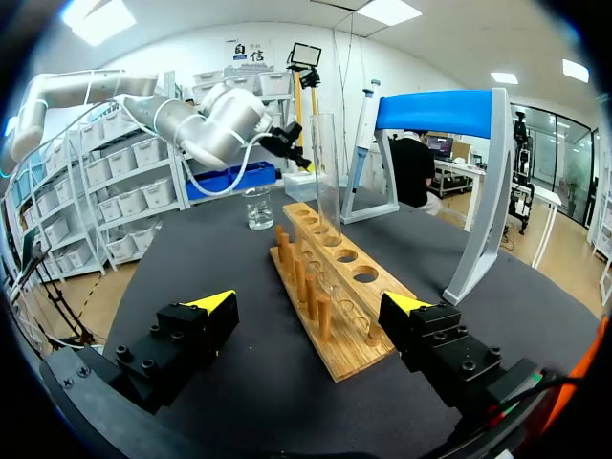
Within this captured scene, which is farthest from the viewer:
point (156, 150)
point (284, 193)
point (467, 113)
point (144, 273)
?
point (156, 150)

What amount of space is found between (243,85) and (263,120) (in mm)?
1474

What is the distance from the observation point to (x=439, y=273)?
0.835 feet

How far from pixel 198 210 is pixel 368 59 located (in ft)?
10.37

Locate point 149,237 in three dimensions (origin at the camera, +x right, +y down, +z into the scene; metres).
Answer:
(-1.618, 0.148, 1.559)

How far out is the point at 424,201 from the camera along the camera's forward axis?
1.52m

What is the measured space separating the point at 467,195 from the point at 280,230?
389.6 centimetres

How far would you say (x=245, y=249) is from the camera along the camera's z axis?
1.216ft

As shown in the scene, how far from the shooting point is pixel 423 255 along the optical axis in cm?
30.1

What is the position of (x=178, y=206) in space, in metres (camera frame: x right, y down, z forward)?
(-1.221, -0.157, 1.583)

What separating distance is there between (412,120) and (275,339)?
0.36 m

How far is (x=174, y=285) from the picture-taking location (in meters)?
0.27

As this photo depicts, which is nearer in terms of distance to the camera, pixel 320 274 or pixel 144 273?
pixel 320 274

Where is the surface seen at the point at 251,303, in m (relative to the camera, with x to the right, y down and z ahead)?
(-0.077, 0.106, 0.242)

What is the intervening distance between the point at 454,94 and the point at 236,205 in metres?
0.63

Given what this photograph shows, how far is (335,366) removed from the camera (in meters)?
0.14

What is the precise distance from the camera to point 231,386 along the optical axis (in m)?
0.13

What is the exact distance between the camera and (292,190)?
61.8 cm

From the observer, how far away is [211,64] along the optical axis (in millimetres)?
1568

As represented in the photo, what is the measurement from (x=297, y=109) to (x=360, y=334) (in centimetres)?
181.8

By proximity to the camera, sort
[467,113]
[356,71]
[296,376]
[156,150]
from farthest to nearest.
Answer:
[356,71] > [156,150] > [467,113] > [296,376]

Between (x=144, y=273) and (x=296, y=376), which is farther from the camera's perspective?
(x=144, y=273)

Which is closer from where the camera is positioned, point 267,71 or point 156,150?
point 156,150
